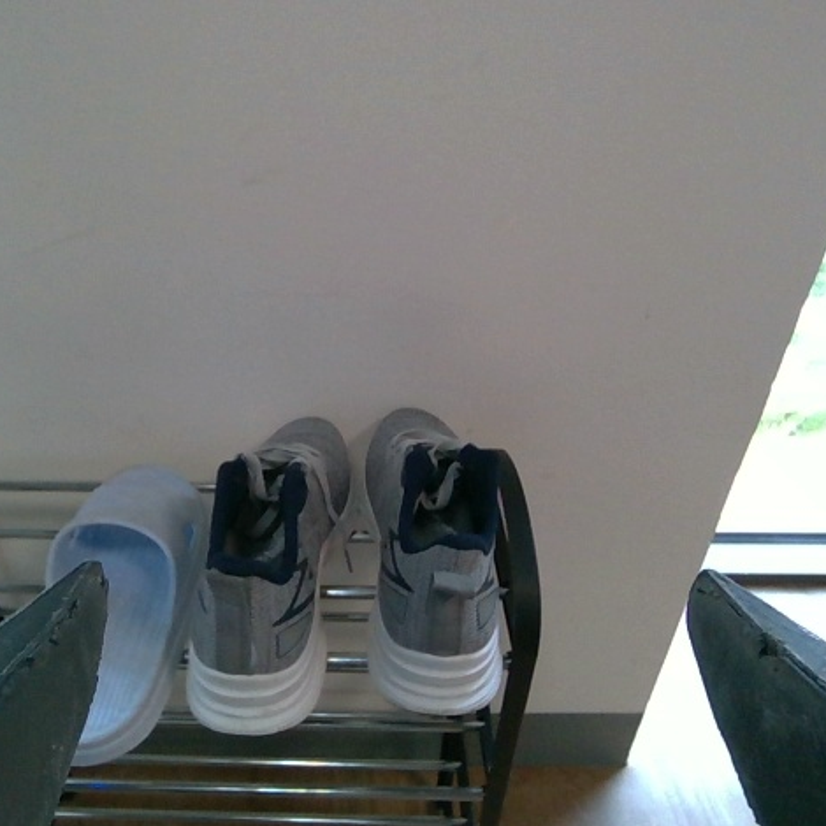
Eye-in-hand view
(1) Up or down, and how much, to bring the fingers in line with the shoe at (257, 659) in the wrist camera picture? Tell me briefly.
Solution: 24.4 centimeters down relative to the gripper axis.
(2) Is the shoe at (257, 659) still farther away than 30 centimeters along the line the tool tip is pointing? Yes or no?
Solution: no
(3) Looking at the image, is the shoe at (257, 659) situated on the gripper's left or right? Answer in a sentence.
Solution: That's left.
